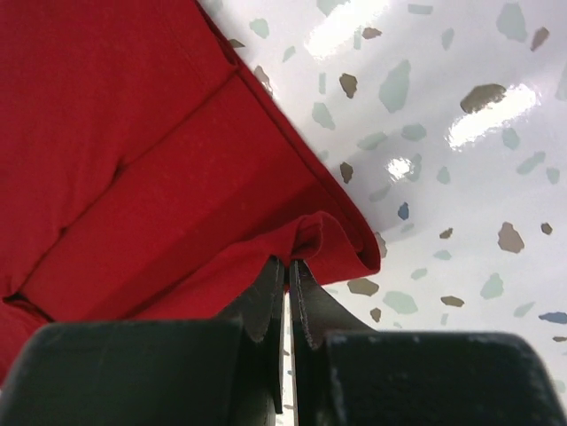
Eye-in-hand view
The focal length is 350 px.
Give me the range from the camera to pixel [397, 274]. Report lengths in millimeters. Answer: Its depth is about 228 millimeters.
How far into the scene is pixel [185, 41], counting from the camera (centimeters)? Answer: About 19.1 centimeters from the camera.
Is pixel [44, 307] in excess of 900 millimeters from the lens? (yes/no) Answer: no
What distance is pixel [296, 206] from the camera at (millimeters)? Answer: The depth is 223 millimeters.
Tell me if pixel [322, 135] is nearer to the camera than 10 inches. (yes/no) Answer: yes
